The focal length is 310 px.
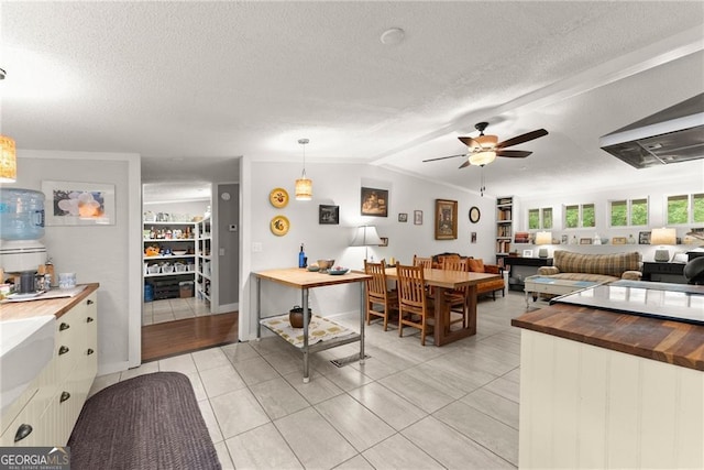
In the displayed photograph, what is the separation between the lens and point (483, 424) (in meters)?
2.09

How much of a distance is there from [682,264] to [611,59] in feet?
16.2

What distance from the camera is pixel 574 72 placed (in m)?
2.12

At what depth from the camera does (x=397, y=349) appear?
137 inches

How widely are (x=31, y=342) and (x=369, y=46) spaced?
2.04 meters

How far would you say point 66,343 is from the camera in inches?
74.4

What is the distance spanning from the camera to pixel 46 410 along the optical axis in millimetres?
1520

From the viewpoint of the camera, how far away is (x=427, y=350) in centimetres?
344

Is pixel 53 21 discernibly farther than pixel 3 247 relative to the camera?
No

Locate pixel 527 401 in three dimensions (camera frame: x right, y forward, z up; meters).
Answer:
(0.74, 1.31, -0.70)

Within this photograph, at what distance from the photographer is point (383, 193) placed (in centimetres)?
521

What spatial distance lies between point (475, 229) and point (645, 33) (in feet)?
18.8

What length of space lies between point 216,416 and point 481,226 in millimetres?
6695

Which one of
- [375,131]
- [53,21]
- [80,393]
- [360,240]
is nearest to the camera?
[53,21]

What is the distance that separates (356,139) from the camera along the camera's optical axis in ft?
11.3

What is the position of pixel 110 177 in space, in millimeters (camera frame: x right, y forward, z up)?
(-2356, 3020, 558)

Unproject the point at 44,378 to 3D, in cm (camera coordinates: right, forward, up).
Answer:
(-149, 150, -69)

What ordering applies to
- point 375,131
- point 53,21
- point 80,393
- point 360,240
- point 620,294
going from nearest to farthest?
point 53,21 < point 620,294 < point 80,393 < point 375,131 < point 360,240

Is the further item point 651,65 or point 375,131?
point 375,131

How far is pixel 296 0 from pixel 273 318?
3.21 m

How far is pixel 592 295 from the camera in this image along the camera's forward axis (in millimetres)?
1769

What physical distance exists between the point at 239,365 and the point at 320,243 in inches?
74.1
